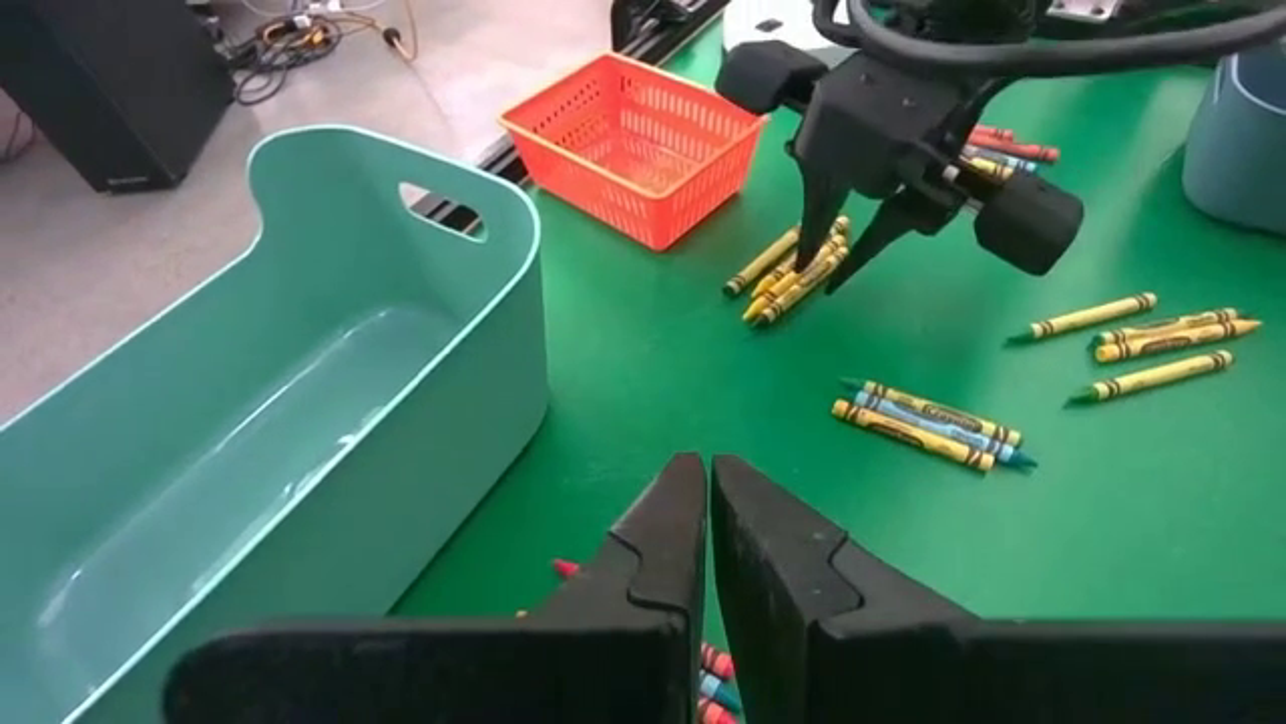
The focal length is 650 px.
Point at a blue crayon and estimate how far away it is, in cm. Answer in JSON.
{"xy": [1011, 455], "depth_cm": 31.3}
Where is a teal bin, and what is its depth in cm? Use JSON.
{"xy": [248, 473], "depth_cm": 34.1}
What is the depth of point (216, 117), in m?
2.259
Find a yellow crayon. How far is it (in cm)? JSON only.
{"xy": [846, 411], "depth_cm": 33.5}
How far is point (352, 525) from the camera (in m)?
0.227
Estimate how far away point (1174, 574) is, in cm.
27.8
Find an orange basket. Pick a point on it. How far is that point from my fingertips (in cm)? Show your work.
Where the fingertips would meet: at (709, 481), depth: about 11.0 cm
Orange basket: at (635, 143), depth: about 49.8 cm
Ahead = object depth - fingertip depth = 49.8 - 11.0 = 38.8 cm
Right of the fingertips: about -2.0 cm
Down from the fingertips: about -19.1 cm
Total distance = sqrt(ahead^2 + right^2 + down^2) = sqrt(38.8^2 + (-2.0)^2 + (-19.1)^2) = 43.3 cm
